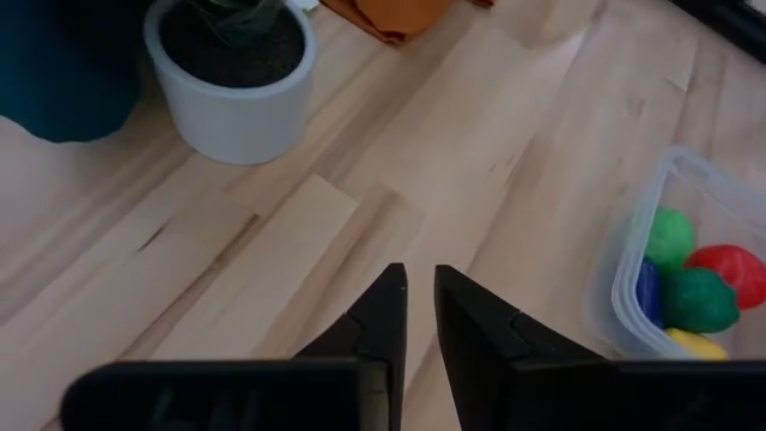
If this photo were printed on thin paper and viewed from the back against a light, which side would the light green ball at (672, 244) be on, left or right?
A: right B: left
B

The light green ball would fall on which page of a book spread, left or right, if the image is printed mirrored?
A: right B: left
B

